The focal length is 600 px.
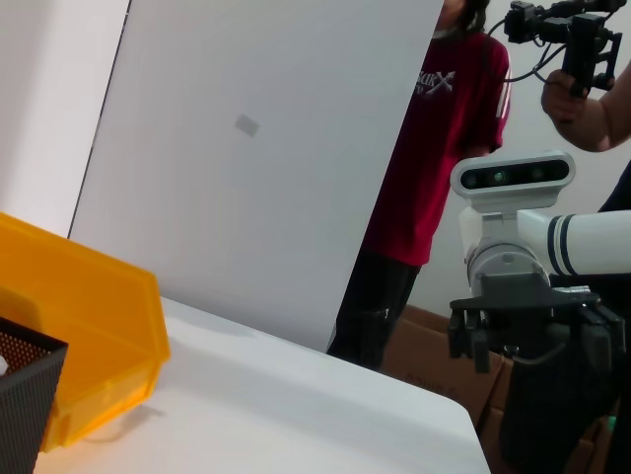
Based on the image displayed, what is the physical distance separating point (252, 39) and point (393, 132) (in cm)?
22.6

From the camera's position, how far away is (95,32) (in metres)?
0.755

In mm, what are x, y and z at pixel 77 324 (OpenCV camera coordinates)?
(-195, 71, 510)

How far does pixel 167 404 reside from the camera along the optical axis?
21.54 inches

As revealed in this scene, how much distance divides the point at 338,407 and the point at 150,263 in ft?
1.178

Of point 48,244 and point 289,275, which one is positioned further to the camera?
point 289,275

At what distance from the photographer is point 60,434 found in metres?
0.387

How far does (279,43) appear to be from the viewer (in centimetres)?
80.3

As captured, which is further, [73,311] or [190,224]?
[190,224]

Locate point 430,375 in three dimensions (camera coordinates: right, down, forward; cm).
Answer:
(50.6, 56.4, 251.2)

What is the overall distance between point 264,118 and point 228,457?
47.4 centimetres

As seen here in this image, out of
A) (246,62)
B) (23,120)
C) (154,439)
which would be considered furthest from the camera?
(246,62)

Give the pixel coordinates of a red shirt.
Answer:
(434, 149)

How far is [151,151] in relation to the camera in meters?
0.837

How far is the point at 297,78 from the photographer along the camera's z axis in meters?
0.807

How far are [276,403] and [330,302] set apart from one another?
25.1 centimetres

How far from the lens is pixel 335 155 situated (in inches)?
32.21

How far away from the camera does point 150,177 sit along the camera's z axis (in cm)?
84.2
